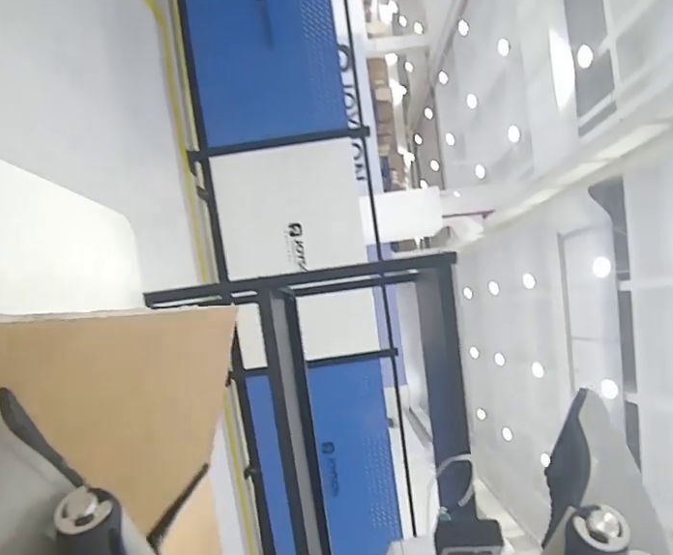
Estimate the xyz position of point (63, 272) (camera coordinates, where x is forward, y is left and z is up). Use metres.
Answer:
(0.480, 0.276, 0.006)

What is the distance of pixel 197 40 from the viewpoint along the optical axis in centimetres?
315.5

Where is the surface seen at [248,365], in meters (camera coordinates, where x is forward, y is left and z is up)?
(3.106, 0.601, -0.585)

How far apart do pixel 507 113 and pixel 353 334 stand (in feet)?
13.416

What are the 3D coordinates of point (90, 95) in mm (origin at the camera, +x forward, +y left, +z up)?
(1991, 971, 713)

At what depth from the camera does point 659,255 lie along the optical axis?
4.834 meters

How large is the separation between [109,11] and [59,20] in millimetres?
530

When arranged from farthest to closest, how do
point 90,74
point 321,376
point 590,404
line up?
point 321,376 → point 90,74 → point 590,404

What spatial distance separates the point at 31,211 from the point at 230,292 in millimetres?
441

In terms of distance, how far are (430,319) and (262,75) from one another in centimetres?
263.9

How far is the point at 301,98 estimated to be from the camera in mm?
3123

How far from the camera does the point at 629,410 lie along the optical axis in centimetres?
515.2

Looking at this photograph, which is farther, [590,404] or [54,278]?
[54,278]

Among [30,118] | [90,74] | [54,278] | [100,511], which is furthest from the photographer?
[90,74]

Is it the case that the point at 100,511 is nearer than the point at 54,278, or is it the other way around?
the point at 100,511

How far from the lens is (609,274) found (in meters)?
5.194

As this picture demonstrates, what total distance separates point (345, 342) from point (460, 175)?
3609 millimetres

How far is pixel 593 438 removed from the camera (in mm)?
95

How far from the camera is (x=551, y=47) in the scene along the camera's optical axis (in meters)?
4.849

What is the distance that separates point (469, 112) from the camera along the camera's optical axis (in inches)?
232.26

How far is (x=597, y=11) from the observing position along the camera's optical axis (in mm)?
4638

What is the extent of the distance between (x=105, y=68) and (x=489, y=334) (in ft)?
19.033
